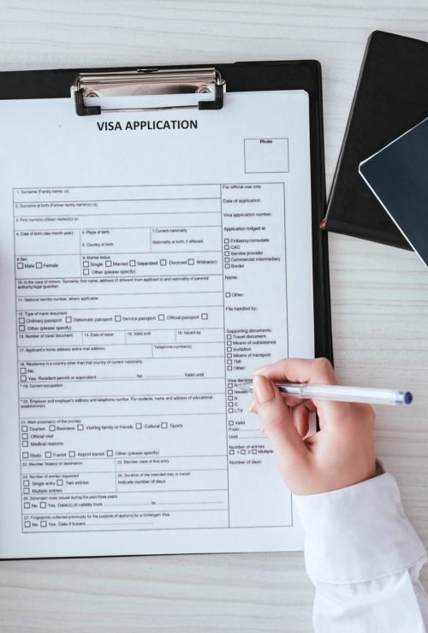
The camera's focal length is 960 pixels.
Q: How far does the camera sit from the white pen?
A: approx. 56.4 cm
Q: How far does the camera sit from the metal clipboard clip at (148, 88)?
A: approx. 65.5 cm
Q: Camera distance of pixel (38, 266)?
A: approx. 66.4 cm
Q: Distance of pixel (274, 9) from the lens?
A: approx. 66.3 cm
Q: From the camera, how far is pixel (325, 482)?
A: approx. 61.4 cm
